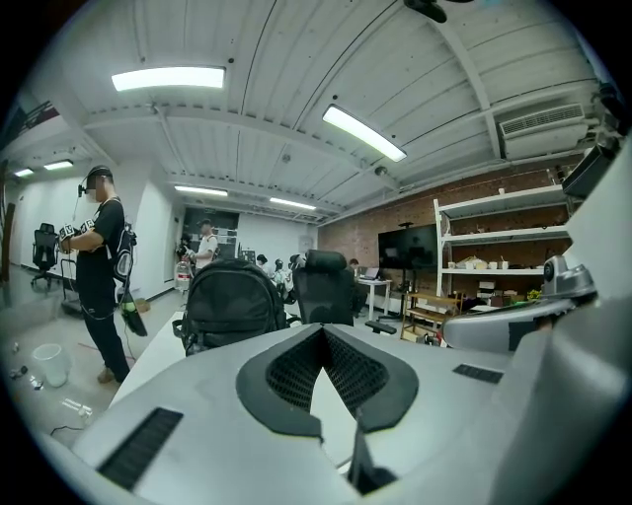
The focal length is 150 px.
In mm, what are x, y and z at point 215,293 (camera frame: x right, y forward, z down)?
(-266, 330, 107)

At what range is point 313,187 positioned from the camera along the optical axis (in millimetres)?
3512

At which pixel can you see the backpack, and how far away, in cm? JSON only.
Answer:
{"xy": [232, 301], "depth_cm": 34.4}

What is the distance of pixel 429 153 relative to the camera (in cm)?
186.1

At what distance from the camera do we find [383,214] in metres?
3.33

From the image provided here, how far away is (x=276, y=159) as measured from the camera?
7.944 ft

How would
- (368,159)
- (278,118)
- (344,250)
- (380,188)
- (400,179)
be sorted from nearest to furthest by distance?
(278,118)
(368,159)
(400,179)
(380,188)
(344,250)

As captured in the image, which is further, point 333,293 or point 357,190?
point 357,190

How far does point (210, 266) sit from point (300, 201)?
12.748ft

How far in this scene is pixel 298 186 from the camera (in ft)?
11.45

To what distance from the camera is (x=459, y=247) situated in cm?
185.0

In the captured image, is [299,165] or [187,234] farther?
[187,234]

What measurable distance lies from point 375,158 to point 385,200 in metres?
1.14

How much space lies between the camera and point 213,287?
1.081 ft

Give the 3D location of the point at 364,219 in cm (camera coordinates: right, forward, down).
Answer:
(118.7, 385.5, -86.5)

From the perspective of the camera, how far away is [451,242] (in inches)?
70.93

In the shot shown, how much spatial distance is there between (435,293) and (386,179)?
2.33m

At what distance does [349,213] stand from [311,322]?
12.296 feet
